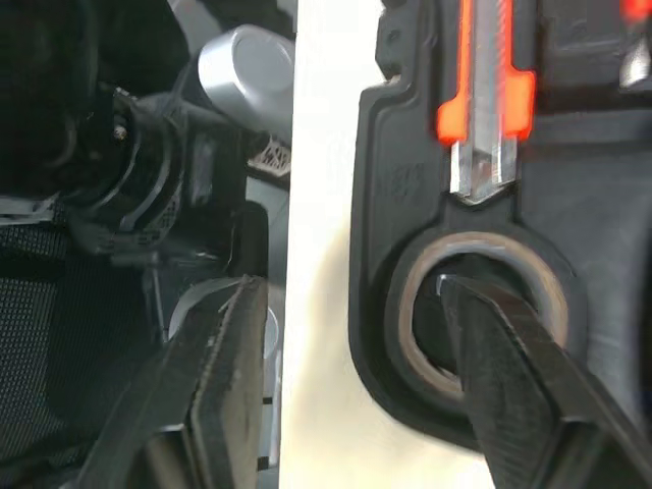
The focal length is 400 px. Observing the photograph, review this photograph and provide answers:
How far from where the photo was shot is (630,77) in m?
0.112

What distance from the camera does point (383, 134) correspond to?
136 millimetres

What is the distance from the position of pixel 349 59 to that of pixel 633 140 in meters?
0.113

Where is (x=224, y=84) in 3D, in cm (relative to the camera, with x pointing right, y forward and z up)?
(-9.4, 37.0, 15.0)

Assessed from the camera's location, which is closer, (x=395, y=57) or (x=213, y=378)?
(x=213, y=378)

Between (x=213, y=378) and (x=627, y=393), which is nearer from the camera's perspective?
(x=213, y=378)

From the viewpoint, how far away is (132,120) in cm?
23.0

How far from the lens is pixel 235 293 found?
0.273ft

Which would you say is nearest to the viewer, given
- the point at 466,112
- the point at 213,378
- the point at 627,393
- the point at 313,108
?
the point at 213,378

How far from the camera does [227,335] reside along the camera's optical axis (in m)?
0.071

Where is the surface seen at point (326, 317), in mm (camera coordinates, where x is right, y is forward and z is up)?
(0, 161, -29)

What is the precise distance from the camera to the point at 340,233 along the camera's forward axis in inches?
6.47

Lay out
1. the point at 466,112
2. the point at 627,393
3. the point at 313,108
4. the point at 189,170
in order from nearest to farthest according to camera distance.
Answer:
the point at 627,393
the point at 466,112
the point at 313,108
the point at 189,170

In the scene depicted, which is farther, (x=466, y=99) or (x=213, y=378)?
(x=466, y=99)

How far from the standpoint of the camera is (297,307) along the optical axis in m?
0.166

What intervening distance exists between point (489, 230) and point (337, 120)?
8.7 cm

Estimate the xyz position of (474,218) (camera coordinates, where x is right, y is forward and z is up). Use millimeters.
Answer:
(45, 121, 8)

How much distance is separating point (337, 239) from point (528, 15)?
3.90 inches

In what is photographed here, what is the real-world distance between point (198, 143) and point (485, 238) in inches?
8.81

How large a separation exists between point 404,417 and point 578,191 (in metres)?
0.079

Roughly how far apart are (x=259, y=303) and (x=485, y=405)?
0.055 meters

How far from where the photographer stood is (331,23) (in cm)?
18.3

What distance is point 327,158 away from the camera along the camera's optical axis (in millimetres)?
173
